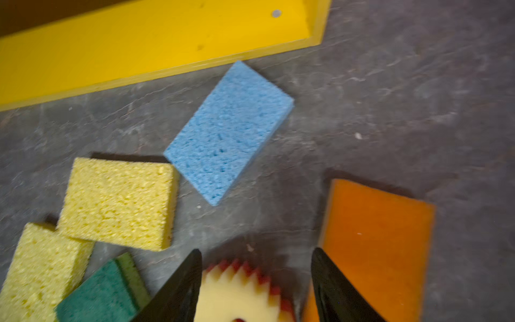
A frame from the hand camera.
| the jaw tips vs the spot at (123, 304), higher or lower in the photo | higher |
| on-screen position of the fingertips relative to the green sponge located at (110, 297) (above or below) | above |
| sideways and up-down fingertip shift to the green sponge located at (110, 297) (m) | 0.126 to the left, then 0.090 down |
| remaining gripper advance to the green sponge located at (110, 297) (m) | 0.030 |
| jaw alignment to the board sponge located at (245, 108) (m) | 0.005 to the left, then 0.047 up |
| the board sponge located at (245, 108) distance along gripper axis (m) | 0.118 |
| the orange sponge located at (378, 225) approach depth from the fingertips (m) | 0.038 |
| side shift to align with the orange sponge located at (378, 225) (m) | 0.096 to the right |
